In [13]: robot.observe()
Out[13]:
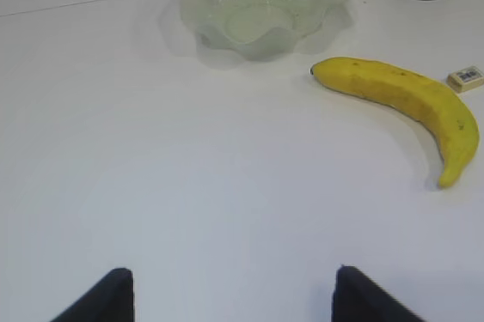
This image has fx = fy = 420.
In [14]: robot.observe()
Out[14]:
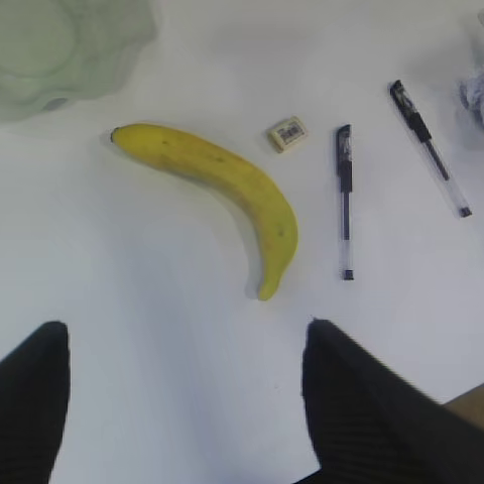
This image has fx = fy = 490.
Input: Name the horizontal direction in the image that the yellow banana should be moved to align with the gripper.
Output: left
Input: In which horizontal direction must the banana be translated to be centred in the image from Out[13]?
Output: left
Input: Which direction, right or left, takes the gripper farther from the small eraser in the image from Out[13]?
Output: left
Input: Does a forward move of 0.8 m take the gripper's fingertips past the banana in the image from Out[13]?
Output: yep
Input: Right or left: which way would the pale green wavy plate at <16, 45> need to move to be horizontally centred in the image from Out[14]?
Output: right
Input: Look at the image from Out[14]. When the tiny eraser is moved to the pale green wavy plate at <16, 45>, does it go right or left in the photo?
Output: left
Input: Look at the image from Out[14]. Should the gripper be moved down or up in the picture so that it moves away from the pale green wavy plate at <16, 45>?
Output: down
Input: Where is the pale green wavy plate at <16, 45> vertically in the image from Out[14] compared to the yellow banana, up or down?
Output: up
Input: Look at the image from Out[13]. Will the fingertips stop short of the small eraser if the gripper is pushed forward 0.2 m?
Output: yep
